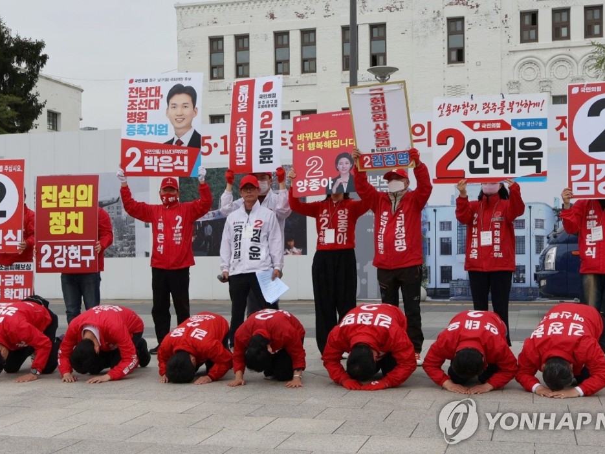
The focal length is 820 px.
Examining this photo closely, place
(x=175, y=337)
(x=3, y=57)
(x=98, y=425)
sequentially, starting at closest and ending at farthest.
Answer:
(x=98, y=425)
(x=175, y=337)
(x=3, y=57)

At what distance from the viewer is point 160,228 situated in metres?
8.92

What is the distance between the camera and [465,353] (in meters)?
6.15

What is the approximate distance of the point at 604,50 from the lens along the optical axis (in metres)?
23.3

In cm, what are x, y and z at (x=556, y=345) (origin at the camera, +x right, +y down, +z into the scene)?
(191, 89, 619)

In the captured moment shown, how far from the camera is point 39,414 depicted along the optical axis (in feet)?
19.9

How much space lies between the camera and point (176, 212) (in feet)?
29.1

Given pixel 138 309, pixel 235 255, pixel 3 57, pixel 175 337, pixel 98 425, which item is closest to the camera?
pixel 98 425

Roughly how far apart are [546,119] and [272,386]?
3681 millimetres

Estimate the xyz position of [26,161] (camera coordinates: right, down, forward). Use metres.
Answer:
(-6.53, -1.55, 19.21)

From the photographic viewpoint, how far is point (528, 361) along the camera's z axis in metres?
6.45

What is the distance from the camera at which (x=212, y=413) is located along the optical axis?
600cm

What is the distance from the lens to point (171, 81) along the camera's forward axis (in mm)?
9158

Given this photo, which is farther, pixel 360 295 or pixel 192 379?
pixel 360 295

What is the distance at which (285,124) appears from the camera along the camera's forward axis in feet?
56.4

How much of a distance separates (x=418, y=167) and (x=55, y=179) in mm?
4421

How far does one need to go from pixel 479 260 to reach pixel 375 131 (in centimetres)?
159

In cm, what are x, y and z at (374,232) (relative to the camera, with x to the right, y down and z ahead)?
(71, 6, 802)

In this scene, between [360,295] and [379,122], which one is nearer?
[379,122]

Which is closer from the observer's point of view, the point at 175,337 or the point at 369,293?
the point at 175,337

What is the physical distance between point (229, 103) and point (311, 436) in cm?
2823

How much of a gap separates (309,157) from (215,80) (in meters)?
25.3

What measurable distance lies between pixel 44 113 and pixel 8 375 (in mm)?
39579
